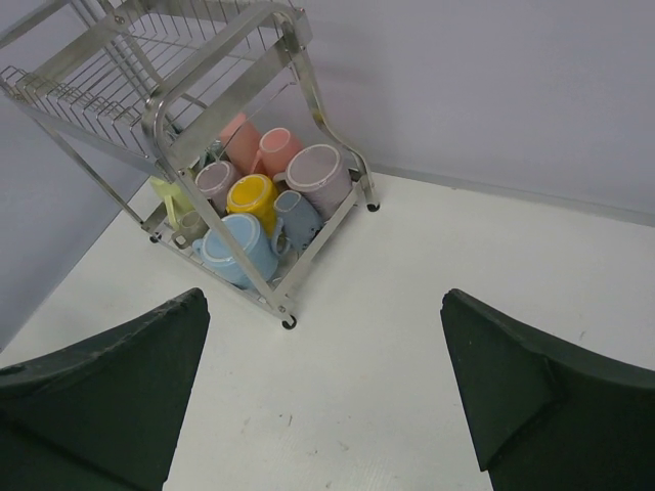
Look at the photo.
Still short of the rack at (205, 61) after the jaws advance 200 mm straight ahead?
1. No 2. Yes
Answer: 2.
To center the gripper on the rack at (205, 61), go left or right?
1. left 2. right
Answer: 1.
